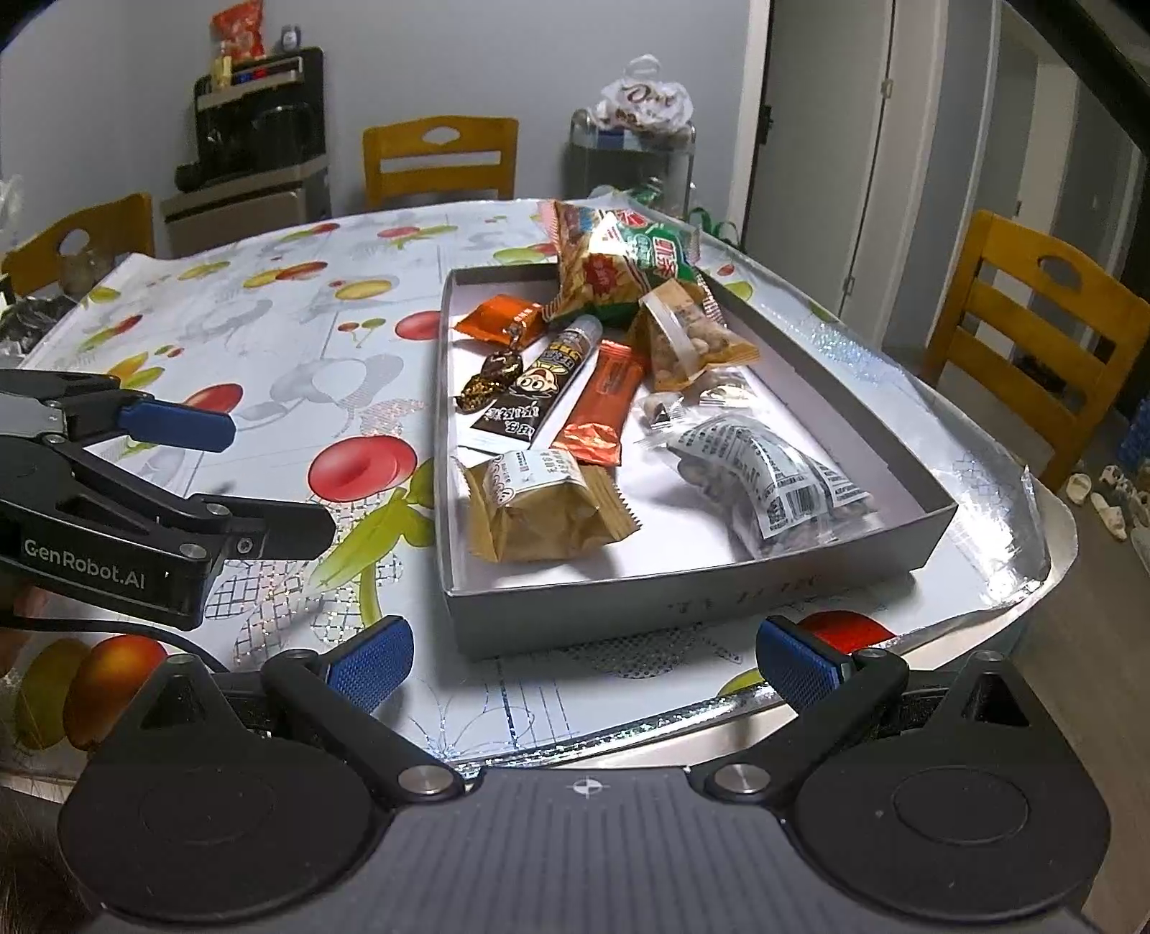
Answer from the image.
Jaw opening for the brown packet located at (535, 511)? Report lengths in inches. Approximately 2 in.
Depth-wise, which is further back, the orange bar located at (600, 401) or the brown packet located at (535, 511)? The orange bar.
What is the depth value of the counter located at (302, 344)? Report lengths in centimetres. Approximately 35 cm.
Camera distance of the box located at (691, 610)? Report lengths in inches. Approximately 7 in.
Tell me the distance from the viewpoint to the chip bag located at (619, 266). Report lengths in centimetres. Approximately 31 cm.
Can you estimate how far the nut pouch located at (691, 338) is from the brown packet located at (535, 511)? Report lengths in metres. Approximately 0.16 m.
